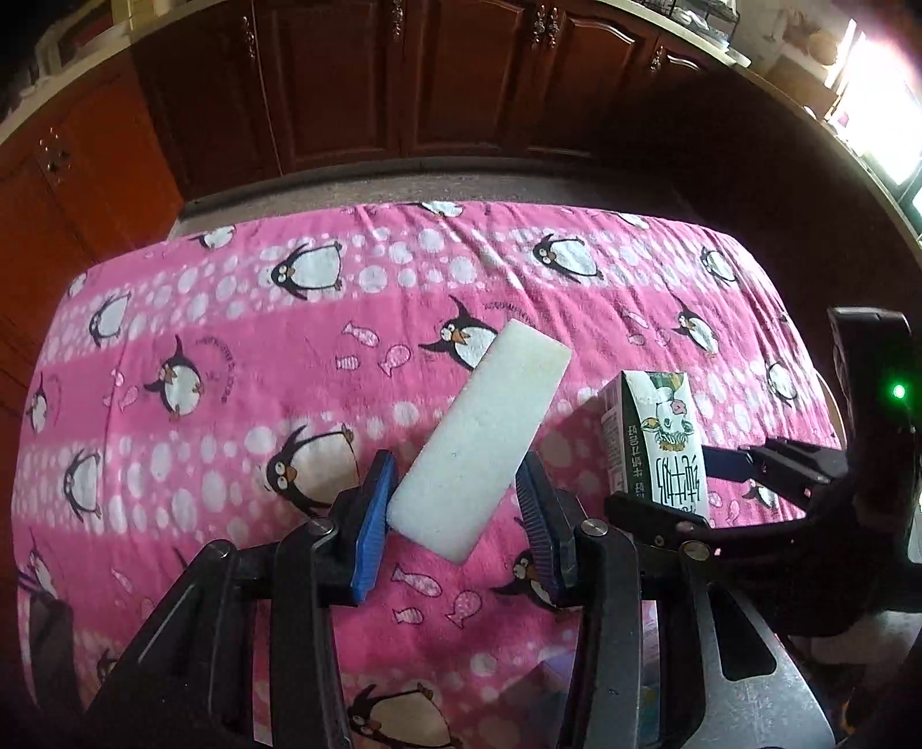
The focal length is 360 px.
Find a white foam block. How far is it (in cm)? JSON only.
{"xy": [456, 482], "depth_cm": 10.1}
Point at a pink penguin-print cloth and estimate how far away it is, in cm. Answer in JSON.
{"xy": [193, 362], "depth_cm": 18.3}
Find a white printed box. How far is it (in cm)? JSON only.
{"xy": [651, 430], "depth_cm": 16.0}
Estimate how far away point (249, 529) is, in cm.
15.0
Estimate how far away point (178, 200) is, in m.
0.82
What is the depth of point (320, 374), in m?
0.19
